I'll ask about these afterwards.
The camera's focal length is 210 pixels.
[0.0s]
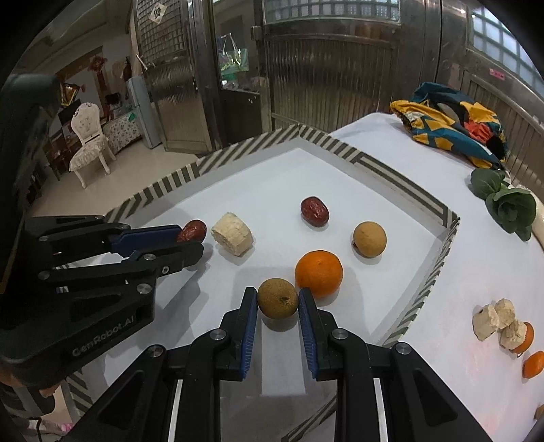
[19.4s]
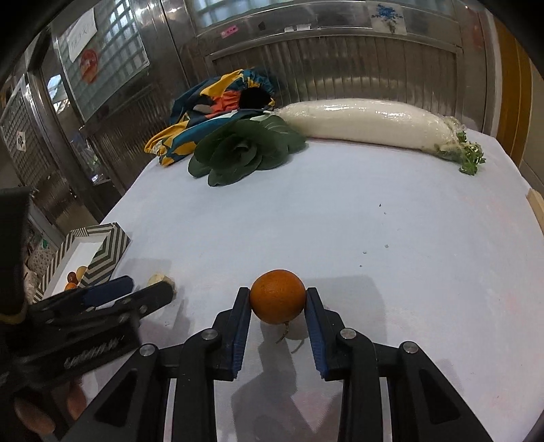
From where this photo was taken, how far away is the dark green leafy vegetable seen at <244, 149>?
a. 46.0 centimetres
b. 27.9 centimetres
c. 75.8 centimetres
b
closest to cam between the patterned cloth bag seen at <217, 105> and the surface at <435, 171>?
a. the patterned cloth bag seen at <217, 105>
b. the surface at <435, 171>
b
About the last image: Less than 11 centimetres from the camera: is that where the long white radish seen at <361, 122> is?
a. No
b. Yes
a
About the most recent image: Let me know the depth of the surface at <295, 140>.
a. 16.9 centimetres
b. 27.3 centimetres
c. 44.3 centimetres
b
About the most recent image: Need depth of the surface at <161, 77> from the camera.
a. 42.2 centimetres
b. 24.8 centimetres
a
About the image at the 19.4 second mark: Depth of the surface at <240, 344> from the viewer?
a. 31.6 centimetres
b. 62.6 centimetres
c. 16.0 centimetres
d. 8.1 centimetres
d
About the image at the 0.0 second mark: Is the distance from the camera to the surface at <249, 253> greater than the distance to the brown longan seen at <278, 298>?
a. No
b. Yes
b
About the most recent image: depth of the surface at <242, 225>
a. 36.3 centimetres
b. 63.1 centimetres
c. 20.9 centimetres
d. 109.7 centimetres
c
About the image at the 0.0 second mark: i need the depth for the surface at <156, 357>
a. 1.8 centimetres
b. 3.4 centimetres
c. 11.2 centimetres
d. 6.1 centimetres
d
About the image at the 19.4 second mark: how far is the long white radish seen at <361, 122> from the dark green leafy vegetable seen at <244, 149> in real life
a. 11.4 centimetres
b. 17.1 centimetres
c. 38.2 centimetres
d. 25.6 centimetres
b
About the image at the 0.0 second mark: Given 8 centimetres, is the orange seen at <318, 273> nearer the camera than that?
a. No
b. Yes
a
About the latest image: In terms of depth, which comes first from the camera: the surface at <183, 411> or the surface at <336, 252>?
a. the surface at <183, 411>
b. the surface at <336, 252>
a
